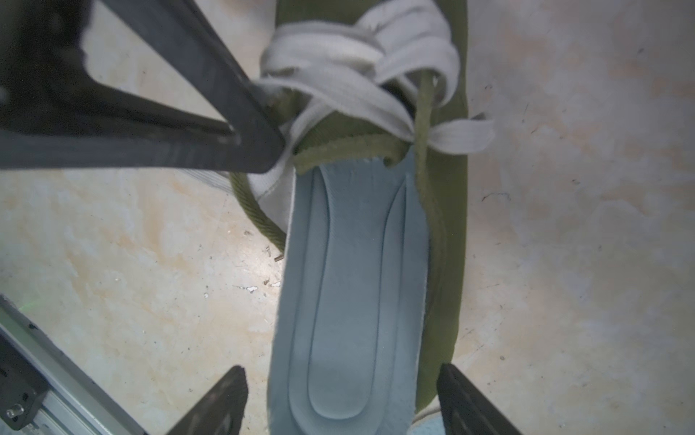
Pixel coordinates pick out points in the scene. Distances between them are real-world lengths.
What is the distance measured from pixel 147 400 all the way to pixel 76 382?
84mm

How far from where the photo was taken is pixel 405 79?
0.267 feet

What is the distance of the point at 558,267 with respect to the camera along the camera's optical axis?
0.15 m

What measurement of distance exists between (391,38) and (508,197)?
0.12 metres

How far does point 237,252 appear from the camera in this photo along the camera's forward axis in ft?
0.64

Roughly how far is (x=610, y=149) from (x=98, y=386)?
0.46 metres

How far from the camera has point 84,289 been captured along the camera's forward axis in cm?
23.0

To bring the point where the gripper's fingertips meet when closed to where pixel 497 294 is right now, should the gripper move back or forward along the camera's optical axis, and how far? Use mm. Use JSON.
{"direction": "forward", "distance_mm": 68}

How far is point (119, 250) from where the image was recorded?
0.709 feet

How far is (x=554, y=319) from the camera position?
6.26 inches

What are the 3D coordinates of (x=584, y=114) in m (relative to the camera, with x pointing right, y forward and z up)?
(0.139, 0.140, 0.061)

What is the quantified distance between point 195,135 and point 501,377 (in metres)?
0.22

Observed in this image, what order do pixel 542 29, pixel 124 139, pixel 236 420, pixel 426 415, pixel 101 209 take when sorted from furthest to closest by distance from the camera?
pixel 101 209
pixel 426 415
pixel 542 29
pixel 236 420
pixel 124 139

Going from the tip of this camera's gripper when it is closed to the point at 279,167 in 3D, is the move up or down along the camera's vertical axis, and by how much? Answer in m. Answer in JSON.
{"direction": "up", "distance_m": 0.073}

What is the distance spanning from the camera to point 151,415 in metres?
0.24

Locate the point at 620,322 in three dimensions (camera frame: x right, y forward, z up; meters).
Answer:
(0.174, 0.152, -0.055)

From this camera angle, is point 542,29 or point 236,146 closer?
point 236,146

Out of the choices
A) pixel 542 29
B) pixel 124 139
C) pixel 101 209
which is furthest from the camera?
pixel 101 209

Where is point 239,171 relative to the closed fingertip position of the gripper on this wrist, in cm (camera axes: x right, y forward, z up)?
(-3.6, -1.2, 6.9)

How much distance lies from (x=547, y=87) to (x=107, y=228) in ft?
1.13

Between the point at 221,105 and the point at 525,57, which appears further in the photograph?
the point at 525,57

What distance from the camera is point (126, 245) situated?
0.702ft

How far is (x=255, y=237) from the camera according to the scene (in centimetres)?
19.0

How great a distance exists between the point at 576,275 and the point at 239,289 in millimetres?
237

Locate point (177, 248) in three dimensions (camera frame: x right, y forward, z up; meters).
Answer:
(-0.140, 0.205, -0.016)

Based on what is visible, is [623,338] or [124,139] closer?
[124,139]

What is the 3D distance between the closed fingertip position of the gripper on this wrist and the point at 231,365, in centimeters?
16.4
